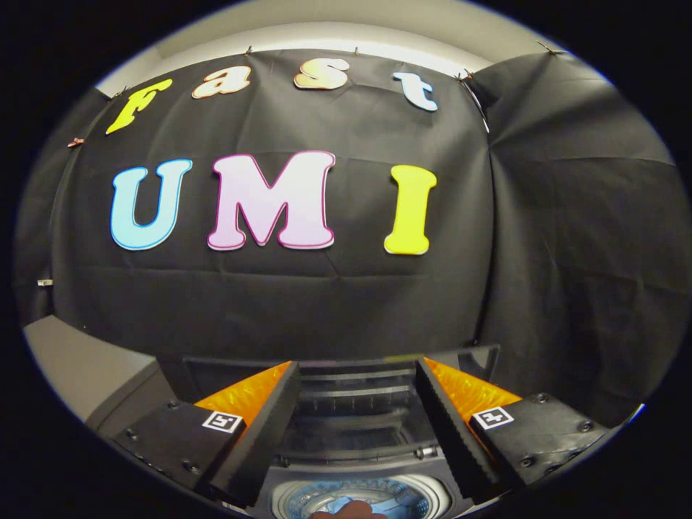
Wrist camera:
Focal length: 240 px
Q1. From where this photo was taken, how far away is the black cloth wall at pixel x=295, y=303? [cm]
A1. about 63.6 centimetres

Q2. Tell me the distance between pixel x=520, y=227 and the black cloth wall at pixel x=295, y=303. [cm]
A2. about 77.3 centimetres

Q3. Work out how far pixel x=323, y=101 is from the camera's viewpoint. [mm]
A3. about 620 millimetres

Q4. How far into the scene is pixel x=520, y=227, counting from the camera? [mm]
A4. about 634 millimetres

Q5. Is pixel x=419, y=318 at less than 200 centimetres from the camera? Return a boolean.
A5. true

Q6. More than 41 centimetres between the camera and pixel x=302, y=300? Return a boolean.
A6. true

